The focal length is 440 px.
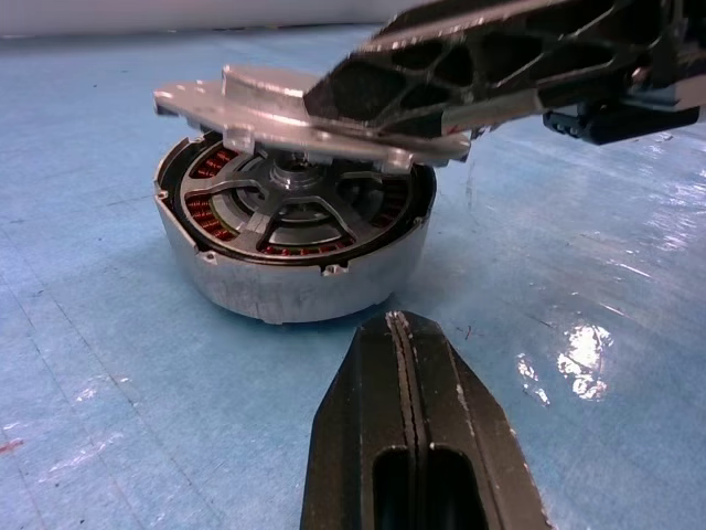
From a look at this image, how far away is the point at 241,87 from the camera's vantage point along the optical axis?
0.409 feet

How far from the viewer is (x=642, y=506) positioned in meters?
0.102

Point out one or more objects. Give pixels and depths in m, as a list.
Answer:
- spoked rotor (296,210): 0.131 m
- motor housing (289,265): 0.121 m

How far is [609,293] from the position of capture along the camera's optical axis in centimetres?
17.0

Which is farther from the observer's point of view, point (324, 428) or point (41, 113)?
point (41, 113)

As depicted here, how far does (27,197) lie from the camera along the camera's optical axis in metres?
0.188

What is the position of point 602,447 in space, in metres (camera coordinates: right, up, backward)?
(0.066, -0.048, -0.114)

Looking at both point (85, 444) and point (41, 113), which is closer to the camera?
point (85, 444)

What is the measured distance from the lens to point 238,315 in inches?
5.53

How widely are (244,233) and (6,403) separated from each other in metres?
0.073

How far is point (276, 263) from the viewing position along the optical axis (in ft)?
0.394

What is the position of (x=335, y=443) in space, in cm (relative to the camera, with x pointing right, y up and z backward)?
(-0.3, -2.6, -6.4)

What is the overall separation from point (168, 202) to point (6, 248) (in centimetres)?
8.0

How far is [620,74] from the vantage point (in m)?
0.092

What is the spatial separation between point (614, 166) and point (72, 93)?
370mm

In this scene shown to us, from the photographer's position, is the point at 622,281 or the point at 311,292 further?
the point at 622,281

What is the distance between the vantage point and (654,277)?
0.183m

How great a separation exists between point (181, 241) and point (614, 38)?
0.116 meters
